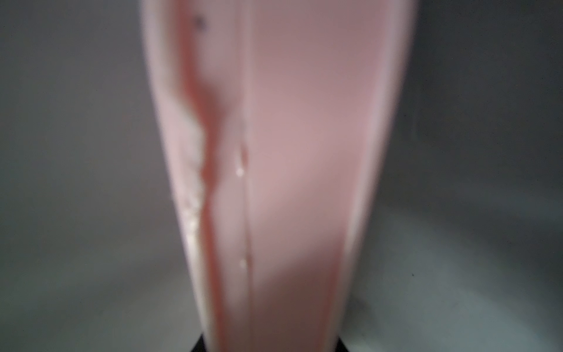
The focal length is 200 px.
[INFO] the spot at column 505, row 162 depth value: 0.084 meters
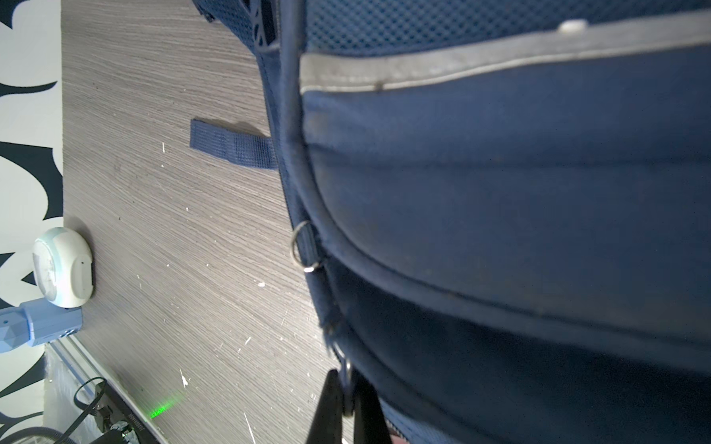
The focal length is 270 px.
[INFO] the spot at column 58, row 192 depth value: 0.443 meters
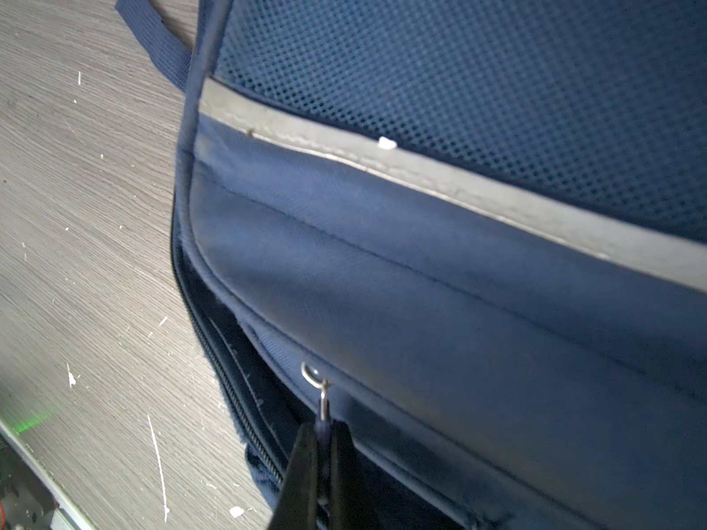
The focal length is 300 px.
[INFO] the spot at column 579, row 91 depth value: 0.064 meters
